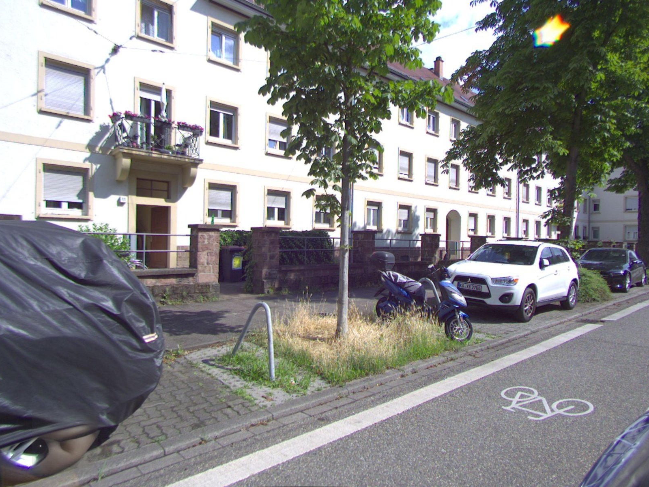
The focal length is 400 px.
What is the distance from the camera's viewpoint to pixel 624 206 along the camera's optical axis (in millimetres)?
45006

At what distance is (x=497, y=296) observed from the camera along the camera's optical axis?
828 centimetres

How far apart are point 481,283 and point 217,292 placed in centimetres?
586

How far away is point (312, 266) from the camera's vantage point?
34.9 ft

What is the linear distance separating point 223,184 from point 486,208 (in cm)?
2143

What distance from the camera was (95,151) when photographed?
1236 cm

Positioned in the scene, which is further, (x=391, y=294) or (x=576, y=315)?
(x=576, y=315)

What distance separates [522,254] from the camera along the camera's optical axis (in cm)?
1049

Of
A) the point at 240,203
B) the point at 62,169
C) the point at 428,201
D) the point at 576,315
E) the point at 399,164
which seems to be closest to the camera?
the point at 576,315

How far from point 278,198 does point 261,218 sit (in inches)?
52.3

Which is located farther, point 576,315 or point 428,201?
point 428,201

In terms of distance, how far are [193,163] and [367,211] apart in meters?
10.3

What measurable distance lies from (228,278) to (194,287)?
3539 mm

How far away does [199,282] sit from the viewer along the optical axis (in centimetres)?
843

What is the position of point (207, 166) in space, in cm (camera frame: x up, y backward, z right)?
(280, -1496, -445)

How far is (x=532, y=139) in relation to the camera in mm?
11114

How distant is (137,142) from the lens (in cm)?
1283

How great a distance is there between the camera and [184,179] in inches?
557

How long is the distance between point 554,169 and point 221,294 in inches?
452

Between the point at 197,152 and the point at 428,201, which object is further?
the point at 428,201

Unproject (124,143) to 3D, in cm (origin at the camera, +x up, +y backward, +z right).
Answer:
(301, -1225, -626)

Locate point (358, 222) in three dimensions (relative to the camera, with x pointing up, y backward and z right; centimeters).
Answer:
(103, -2075, 171)

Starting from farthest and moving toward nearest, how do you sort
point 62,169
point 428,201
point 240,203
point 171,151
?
point 428,201
point 240,203
point 171,151
point 62,169
